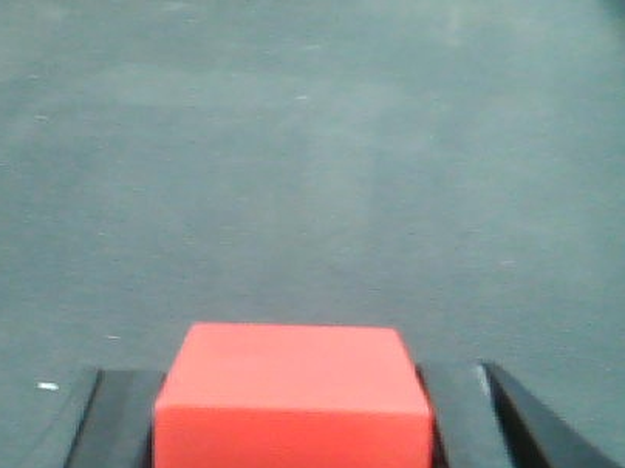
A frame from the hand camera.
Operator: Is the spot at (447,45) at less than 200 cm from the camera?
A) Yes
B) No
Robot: A
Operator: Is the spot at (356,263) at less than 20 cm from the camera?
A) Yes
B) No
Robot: B
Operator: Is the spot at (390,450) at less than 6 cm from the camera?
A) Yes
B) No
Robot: B
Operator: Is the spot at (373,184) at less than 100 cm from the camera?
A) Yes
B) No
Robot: A
